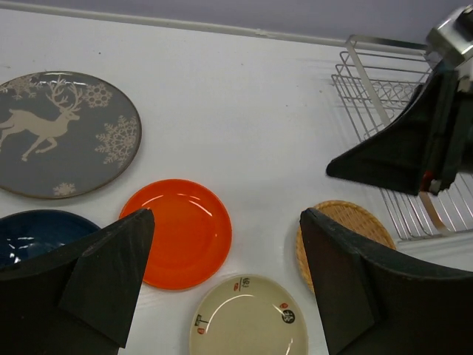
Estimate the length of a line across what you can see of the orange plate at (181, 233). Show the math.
Actual size ≈ 14.9 cm
Edges: (161, 181), (199, 284)
Apparent size = √((199 - 161)² + (284 - 181)²) = 110 px
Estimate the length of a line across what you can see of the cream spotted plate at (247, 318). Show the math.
Actual size ≈ 14.4 cm
Edges: (194, 314), (302, 314)
Apparent size = 302 - 194 = 108 px
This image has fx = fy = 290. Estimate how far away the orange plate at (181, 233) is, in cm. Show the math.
Depth = focal length × actual size / apparent size = 290 × 14.9 / 110 = 39.3 cm
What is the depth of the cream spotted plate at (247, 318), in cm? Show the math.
Depth = focal length × actual size / apparent size = 290 × 14.4 / 108 = 38.7 cm
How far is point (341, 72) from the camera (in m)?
0.661
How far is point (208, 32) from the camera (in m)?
0.604
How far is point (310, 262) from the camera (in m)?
0.135
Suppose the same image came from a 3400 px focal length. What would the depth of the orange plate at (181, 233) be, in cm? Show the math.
Depth = focal length × actual size / apparent size = 3400 × 14.9 / 110 = 460.5 cm
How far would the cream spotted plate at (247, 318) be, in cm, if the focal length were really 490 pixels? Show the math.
Depth = focal length × actual size / apparent size = 490 × 14.4 / 108 = 65.3 cm
